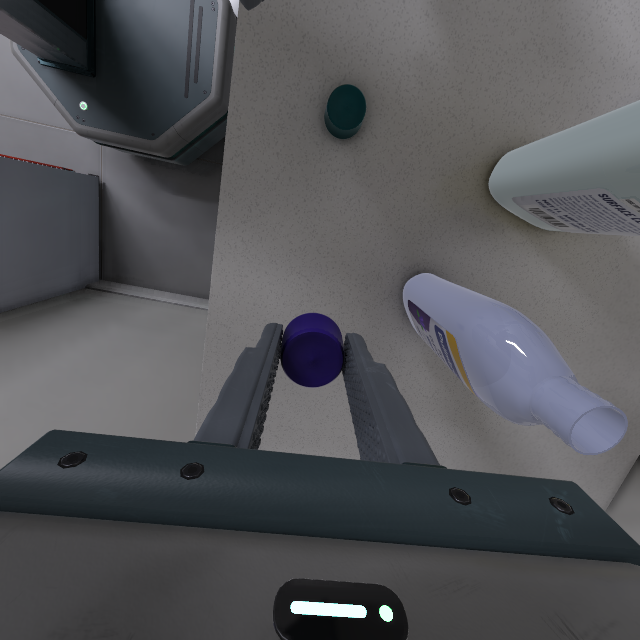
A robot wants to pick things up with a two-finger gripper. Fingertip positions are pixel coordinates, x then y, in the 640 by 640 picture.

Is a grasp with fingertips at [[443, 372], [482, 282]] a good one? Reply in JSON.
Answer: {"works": true}

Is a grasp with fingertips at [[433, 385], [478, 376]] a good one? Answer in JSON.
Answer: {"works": true}

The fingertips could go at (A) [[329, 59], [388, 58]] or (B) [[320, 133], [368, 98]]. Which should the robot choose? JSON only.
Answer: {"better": "B", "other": "misses"}

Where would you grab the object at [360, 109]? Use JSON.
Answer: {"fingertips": [[315, 105], [371, 127]]}

